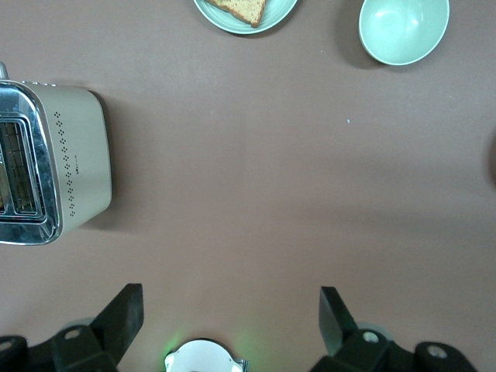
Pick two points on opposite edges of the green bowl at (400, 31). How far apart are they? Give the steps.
Real size ≈ 12.9 cm
Opposite edges: (359, 32), (444, 32)
Apparent size = 444 − 359 = 85 px
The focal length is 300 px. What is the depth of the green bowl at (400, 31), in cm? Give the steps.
Depth = focal length × real size ÷ apparent size = 300 × 12.9 ÷ 85 = 45.5 cm
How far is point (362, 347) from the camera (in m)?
0.099
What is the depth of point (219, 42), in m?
0.541
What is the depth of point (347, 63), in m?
0.534
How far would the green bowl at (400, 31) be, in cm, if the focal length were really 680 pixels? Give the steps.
Depth = focal length × real size ÷ apparent size = 680 × 12.9 ÷ 85 = 103.2 cm
